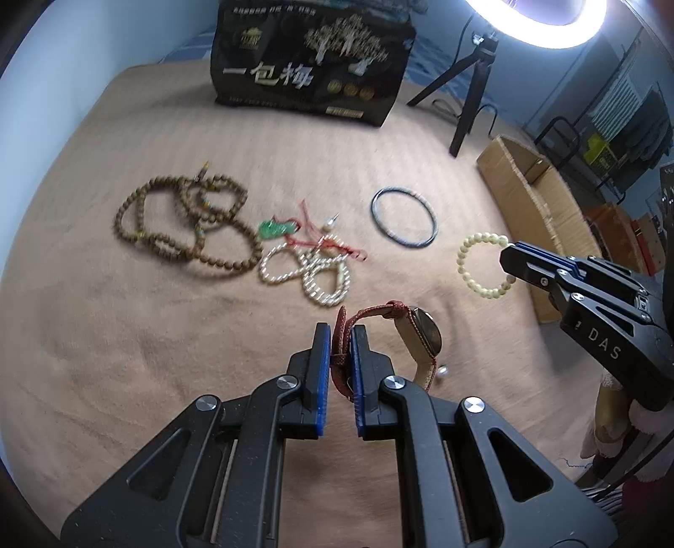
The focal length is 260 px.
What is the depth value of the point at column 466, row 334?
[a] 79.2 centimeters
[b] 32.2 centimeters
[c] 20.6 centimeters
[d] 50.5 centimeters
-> c
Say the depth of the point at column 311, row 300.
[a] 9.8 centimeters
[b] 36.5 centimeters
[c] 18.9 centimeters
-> c
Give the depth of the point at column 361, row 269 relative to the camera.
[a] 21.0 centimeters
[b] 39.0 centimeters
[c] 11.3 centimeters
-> a
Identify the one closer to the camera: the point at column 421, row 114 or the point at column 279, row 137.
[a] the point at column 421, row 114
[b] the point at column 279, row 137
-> b
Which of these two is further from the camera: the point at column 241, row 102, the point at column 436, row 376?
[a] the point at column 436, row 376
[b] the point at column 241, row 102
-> b
